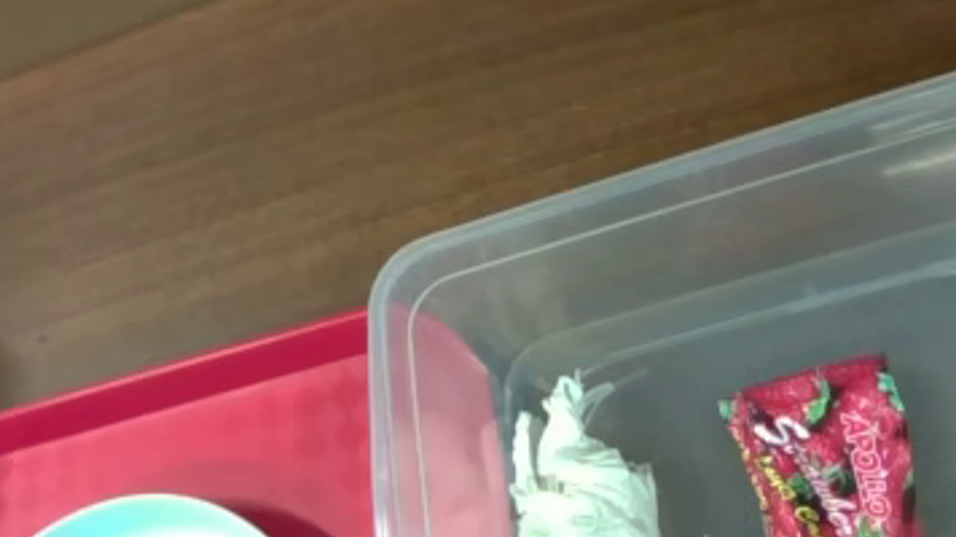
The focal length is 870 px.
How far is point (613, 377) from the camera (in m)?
0.321
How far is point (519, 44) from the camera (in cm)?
39.6
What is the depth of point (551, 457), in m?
0.284
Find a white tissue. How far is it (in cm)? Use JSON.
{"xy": [581, 492], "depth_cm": 27.4}
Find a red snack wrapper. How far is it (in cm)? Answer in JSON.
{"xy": [815, 422], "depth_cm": 28.2}
